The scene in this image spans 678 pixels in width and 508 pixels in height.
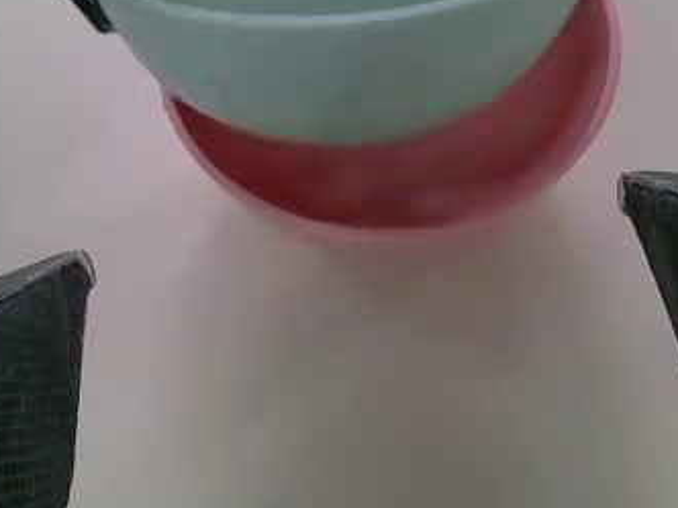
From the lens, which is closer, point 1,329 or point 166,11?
point 1,329

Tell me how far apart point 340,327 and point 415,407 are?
3.0 centimetres

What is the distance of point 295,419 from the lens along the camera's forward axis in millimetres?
221

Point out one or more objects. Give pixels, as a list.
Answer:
- pink bowl (462,149)

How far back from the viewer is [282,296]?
0.767 ft

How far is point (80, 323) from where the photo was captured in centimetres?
9.8

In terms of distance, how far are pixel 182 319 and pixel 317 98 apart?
0.309 feet

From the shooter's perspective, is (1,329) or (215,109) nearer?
(1,329)

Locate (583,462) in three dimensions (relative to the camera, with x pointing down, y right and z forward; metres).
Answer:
(0.054, 0.063, 0.218)

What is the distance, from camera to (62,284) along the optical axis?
92mm

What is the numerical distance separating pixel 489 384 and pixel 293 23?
12.2 centimetres

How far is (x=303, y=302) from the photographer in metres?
0.233

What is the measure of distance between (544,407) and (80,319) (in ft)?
0.512

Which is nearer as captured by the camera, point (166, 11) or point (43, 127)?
point (166, 11)

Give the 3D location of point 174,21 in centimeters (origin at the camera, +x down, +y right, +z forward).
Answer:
(-4.6, -3.2, 15.4)

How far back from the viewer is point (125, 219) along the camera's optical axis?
244 millimetres

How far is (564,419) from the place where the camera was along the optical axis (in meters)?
0.222

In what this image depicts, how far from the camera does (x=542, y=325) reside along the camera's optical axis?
232 mm
